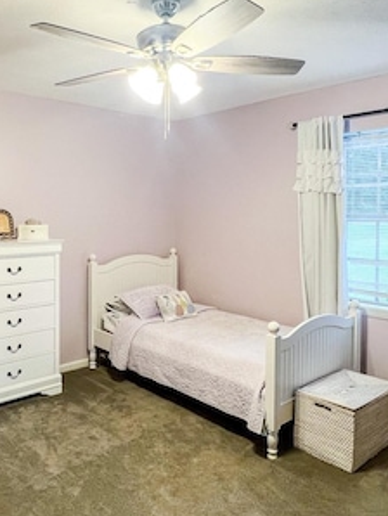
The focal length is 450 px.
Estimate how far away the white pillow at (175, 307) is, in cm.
389.3
